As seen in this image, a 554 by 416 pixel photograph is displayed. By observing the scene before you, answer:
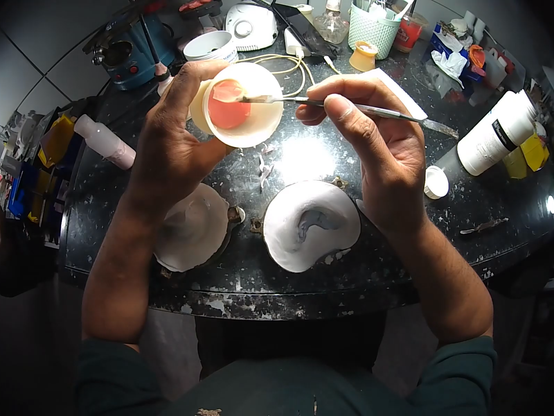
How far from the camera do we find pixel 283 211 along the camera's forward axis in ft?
0.728

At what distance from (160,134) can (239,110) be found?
2.69 inches

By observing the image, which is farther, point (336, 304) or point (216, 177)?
point (216, 177)

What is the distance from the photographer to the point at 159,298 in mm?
232

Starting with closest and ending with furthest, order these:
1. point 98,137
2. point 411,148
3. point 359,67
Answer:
point 411,148 < point 98,137 < point 359,67

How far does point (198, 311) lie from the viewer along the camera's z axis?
0.227 metres

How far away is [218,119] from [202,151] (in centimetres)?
3.0

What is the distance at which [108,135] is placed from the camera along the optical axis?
0.219m

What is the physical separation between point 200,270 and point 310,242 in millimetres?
136

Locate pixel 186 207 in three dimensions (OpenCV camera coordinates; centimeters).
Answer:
(-10.0, -0.1, 22.4)

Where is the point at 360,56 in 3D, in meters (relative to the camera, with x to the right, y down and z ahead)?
(0.155, -0.269, 0.290)

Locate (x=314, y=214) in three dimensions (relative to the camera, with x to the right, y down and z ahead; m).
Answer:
(0.039, 0.007, 0.224)

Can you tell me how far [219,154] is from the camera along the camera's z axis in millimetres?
173

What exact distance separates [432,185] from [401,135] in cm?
16.5

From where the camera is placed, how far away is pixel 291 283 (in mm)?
233

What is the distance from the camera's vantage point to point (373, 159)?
122 mm

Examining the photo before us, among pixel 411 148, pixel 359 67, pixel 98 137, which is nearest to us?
pixel 411 148

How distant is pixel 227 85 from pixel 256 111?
0.117 feet

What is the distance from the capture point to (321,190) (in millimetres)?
228

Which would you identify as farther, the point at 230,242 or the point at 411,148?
the point at 230,242

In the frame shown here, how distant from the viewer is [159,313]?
0.919 m

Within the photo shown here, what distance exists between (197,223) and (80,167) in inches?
13.73

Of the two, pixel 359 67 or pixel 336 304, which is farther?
pixel 359 67
